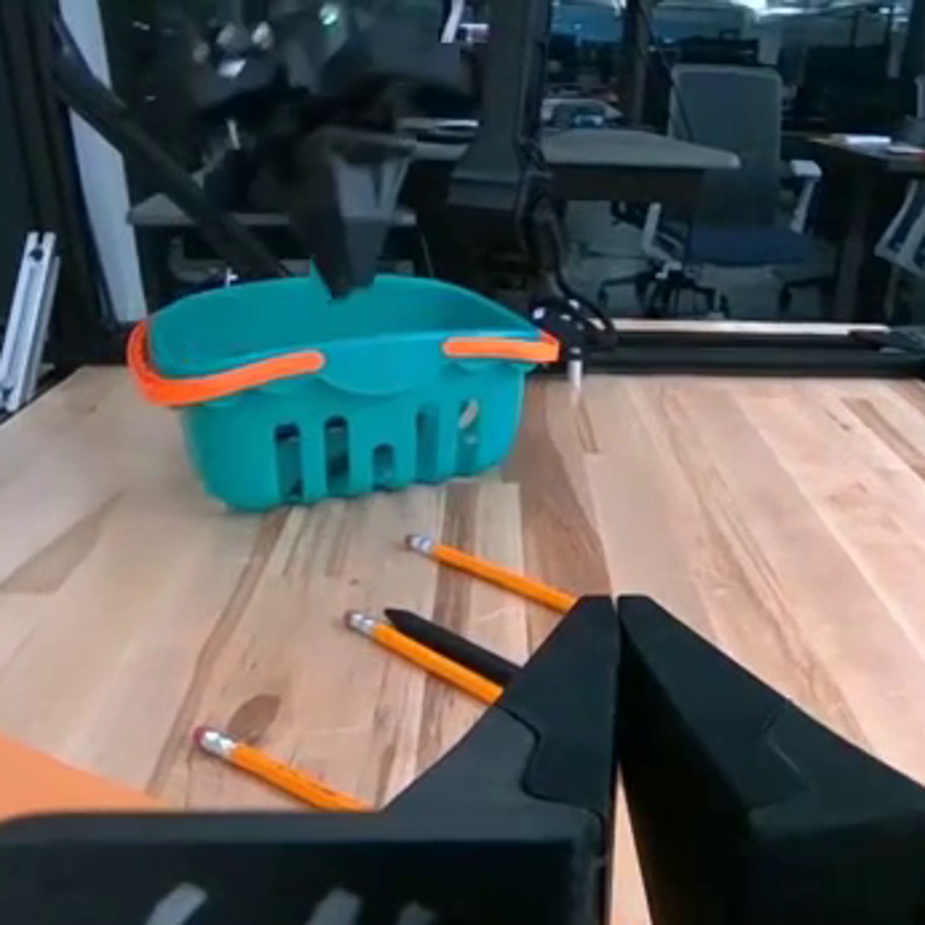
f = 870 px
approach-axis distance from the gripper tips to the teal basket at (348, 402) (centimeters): 35.3
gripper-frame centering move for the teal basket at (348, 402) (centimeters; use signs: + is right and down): (-11.2, 6.7)
